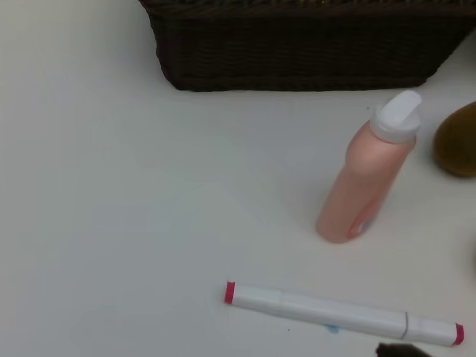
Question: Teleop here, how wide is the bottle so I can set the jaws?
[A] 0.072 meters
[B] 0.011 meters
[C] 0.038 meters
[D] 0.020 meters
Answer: [C]

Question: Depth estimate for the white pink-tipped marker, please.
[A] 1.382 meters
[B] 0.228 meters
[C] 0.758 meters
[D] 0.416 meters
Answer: [D]

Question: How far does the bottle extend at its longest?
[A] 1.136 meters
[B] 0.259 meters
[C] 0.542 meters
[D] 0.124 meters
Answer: [D]

